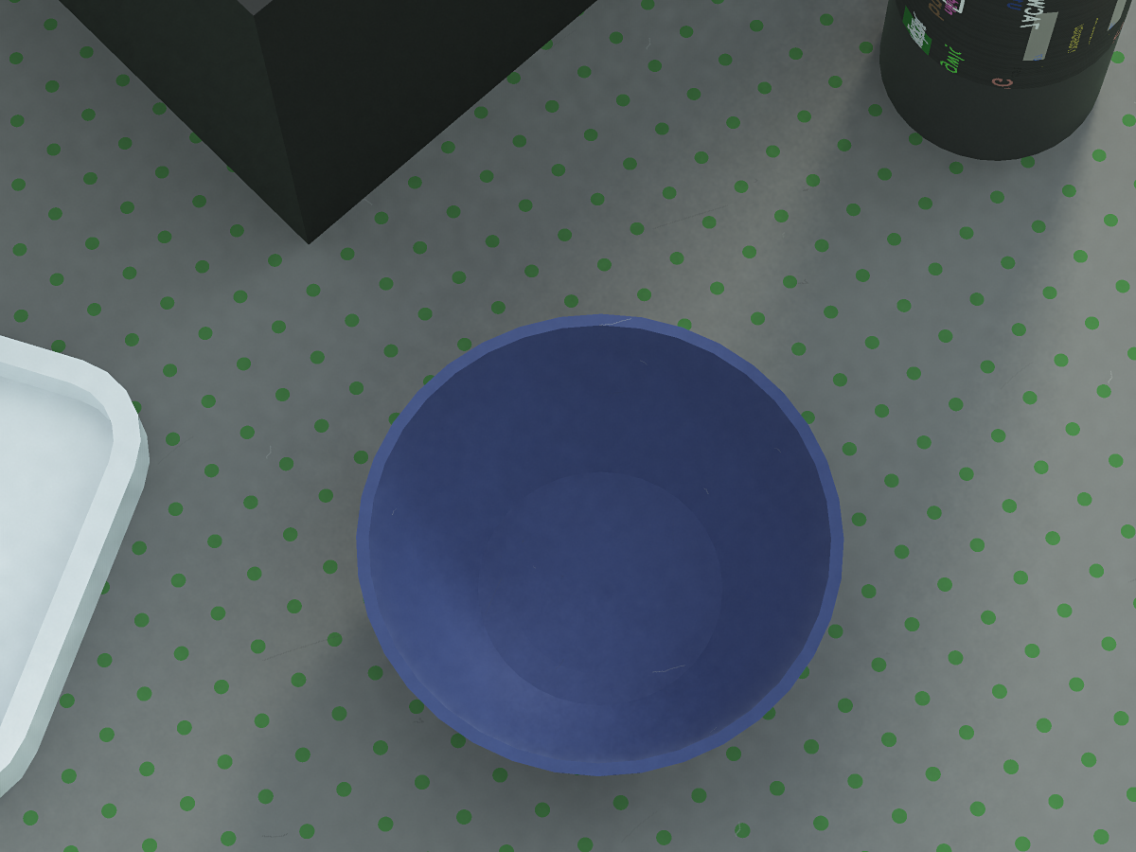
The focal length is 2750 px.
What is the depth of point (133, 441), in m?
0.69
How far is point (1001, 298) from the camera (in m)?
0.71
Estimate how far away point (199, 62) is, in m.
0.68
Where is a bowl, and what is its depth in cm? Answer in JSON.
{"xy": [599, 544], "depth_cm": 68.7}
